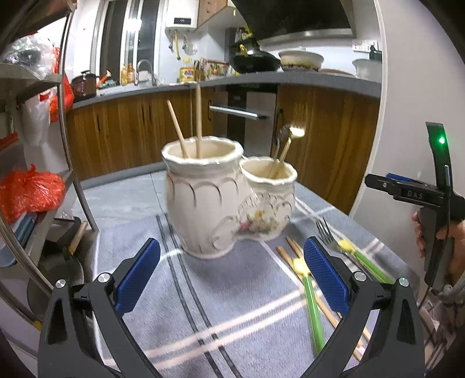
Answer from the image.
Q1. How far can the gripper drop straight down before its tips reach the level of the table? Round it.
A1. 9 centimetres

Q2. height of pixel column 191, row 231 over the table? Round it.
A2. 6 centimetres

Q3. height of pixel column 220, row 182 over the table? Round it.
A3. 11 centimetres

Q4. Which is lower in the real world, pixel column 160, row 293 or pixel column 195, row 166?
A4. pixel column 160, row 293

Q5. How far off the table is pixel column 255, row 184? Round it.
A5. 9 centimetres

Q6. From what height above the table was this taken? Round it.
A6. 19 centimetres

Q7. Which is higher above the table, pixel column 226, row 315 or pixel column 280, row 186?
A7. pixel column 280, row 186

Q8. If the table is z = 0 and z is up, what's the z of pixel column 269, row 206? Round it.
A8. 7 centimetres

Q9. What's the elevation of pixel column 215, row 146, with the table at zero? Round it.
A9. 12 centimetres

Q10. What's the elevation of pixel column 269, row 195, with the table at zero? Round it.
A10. 8 centimetres

